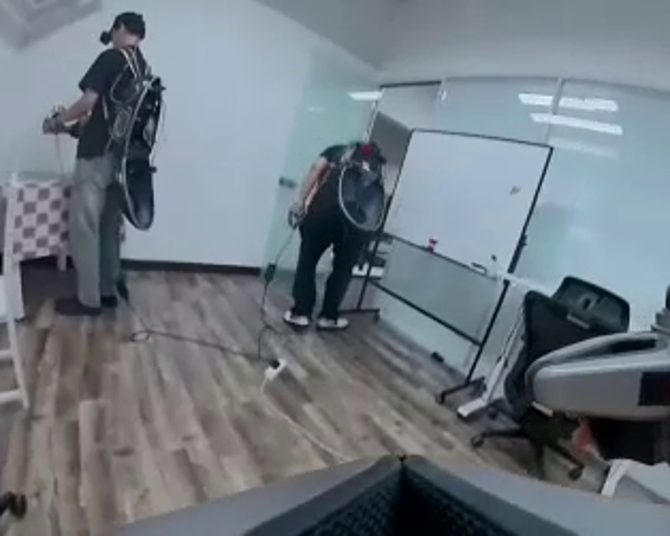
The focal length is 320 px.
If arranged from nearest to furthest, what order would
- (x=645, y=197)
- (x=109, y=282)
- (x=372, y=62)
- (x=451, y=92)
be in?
(x=645, y=197) → (x=109, y=282) → (x=451, y=92) → (x=372, y=62)

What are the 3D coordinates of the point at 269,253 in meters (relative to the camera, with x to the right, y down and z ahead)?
(-0.668, -0.156, 3.344)

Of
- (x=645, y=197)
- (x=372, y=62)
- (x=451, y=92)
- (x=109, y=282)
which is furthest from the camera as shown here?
(x=372, y=62)

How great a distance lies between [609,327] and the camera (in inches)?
33.26

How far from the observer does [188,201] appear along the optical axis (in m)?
2.790

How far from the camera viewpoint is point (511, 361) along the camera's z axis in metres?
1.570

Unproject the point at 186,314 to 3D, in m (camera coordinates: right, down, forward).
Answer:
(-1.052, 0.314, 2.224)

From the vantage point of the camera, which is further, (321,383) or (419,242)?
(419,242)

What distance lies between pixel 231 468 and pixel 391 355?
4.913ft

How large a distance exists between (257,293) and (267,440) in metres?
1.771

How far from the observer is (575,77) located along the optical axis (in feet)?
5.512

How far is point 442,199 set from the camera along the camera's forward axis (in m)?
2.181

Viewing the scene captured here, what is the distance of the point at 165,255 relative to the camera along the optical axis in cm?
282.9

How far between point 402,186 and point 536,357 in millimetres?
1727

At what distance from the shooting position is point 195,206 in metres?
2.836

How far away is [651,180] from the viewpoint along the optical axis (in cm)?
131.9

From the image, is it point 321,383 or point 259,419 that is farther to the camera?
point 321,383

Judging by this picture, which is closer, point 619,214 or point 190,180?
point 619,214

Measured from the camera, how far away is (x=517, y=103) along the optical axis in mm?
2058

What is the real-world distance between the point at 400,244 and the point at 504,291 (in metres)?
1.001

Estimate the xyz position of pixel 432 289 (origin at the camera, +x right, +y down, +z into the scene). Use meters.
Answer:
(0.704, 0.152, 2.270)

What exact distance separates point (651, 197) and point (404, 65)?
2.624 metres

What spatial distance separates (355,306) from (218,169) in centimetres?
173.8
